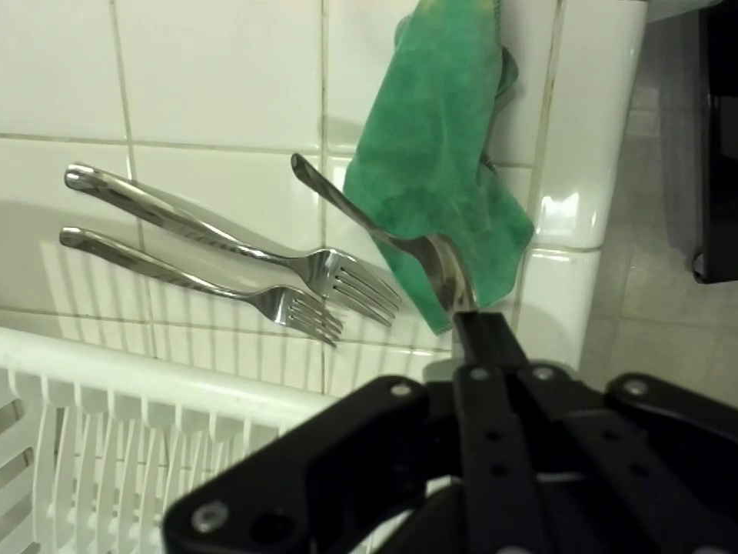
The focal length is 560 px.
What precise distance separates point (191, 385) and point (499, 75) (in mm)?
186

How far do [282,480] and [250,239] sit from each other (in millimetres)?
248

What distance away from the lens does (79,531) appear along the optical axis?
398 millimetres

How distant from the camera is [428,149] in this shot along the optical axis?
0.871ft

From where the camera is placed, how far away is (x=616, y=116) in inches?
10.80

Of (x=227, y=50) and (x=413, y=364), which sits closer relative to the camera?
(x=227, y=50)

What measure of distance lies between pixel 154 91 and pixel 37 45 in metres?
0.069

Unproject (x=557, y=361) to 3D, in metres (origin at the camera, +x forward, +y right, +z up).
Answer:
(0.322, 0.109, -0.049)

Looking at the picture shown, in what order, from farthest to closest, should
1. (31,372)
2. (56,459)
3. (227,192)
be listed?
1. (56,459)
2. (227,192)
3. (31,372)

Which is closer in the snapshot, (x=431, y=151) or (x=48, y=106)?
(x=431, y=151)

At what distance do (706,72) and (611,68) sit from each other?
0.811m

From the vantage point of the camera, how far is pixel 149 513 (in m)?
0.396

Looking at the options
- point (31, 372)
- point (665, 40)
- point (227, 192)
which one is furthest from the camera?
point (665, 40)

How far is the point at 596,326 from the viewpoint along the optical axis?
1298 mm

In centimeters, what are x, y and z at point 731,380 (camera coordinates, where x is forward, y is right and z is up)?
(128.6, 84.1, -24.0)

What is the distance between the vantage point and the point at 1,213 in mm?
351

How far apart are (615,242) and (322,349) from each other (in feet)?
3.441

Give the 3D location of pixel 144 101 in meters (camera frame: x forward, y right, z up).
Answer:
(0.312, -0.122, 0.096)

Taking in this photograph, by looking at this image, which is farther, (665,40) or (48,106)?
(665,40)

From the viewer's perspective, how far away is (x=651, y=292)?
1.244 meters

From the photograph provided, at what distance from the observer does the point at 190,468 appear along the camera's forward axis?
0.392 metres

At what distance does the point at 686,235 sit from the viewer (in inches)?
46.62

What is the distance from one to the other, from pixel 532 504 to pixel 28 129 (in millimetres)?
352
